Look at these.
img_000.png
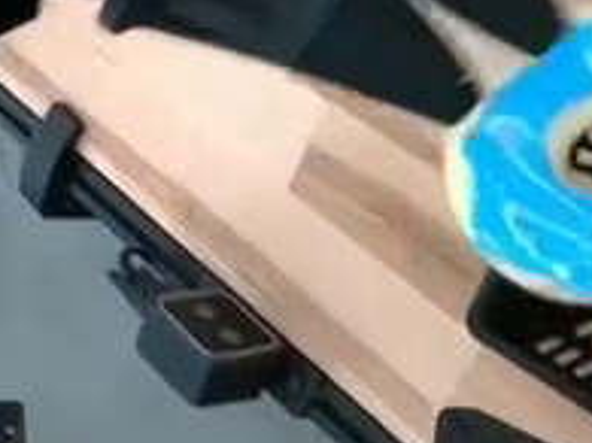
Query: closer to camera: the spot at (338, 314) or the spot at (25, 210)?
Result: spot at (338, 314)
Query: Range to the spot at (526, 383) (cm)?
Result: 37.1
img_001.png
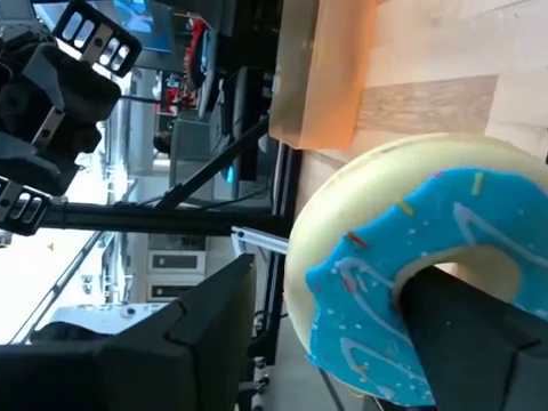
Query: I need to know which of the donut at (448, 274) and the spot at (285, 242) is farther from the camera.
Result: spot at (285, 242)
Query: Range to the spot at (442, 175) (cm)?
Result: 7.8
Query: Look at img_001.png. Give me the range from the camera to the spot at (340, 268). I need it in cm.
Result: 8.6
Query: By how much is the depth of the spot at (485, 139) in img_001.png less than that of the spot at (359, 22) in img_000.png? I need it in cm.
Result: 12.7
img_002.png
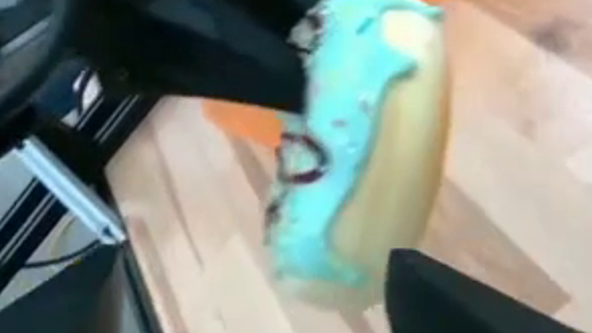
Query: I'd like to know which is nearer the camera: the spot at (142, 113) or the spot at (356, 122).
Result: spot at (356, 122)
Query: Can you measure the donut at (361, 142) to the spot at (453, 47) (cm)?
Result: 32.1
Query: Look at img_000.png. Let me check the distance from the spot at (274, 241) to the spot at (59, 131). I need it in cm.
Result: 15.6
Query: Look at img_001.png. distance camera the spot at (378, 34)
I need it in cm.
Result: 39.9
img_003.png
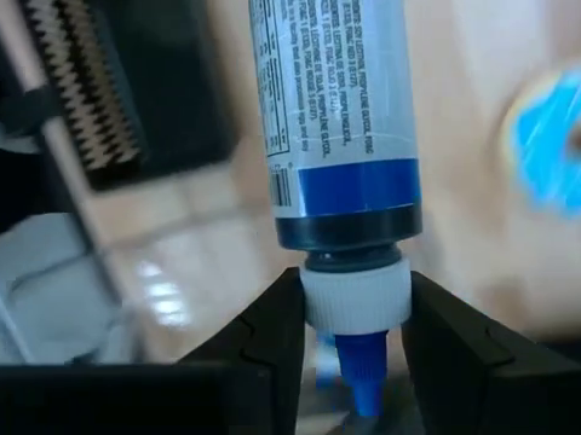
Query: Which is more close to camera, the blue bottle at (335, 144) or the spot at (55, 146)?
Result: blue bottle at (335, 144)
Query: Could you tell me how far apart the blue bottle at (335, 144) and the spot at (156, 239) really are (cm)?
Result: 27.8
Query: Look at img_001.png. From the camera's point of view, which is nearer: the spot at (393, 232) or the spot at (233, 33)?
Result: spot at (393, 232)
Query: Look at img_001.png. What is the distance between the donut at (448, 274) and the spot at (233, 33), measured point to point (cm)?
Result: 60.5
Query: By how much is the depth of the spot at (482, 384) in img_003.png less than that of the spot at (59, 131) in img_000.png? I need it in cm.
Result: 46.8
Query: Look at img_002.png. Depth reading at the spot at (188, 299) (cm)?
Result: 49.3
